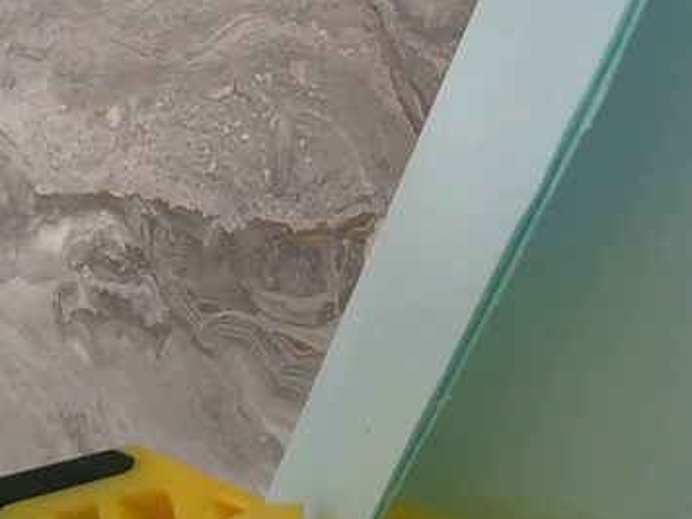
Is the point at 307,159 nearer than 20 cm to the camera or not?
No.
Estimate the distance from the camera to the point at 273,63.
27.8 cm.
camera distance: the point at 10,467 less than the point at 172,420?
No.
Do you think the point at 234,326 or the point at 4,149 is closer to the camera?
The point at 234,326.
